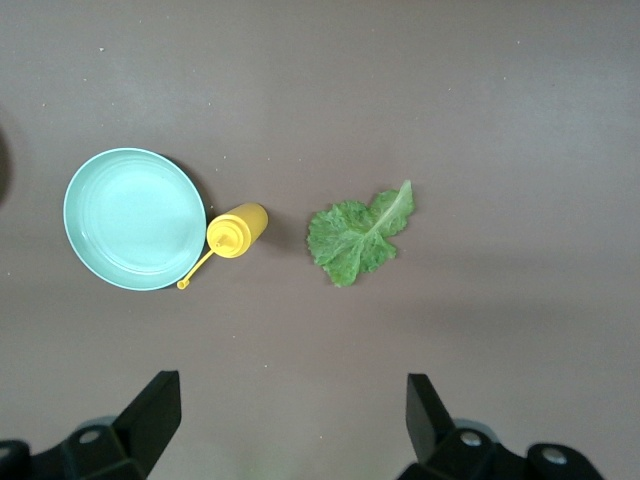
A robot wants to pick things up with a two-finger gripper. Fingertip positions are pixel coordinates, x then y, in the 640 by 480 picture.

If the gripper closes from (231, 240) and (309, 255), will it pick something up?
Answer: No

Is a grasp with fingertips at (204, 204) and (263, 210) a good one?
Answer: No

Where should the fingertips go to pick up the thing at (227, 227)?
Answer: [[213, 208], [252, 257]]

